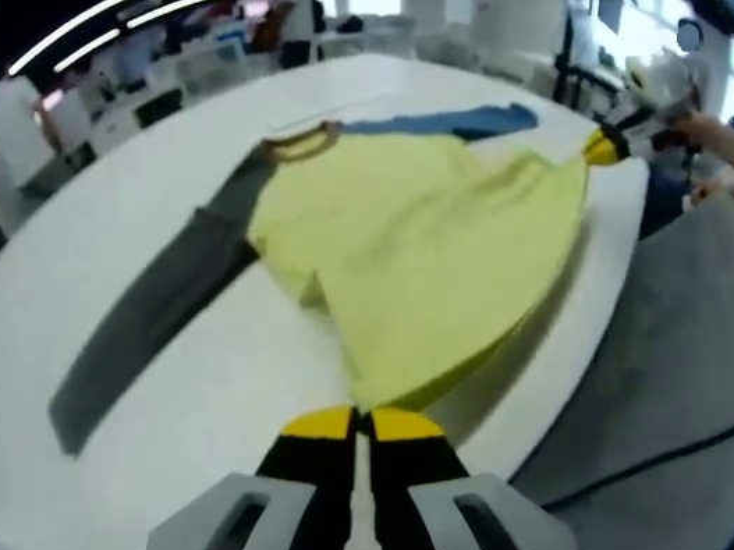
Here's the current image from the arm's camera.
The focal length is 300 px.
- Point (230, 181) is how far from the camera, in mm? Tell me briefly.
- In camera coordinates, point (230, 181) has a depth of 351 mm.
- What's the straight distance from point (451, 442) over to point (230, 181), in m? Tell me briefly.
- distance from point (451, 442) to point (230, 181) is roughly 0.381 m
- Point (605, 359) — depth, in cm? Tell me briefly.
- In camera coordinates, point (605, 359) has a depth of 20.7 cm.
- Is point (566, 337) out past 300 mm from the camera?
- no
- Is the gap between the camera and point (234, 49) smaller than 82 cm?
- no
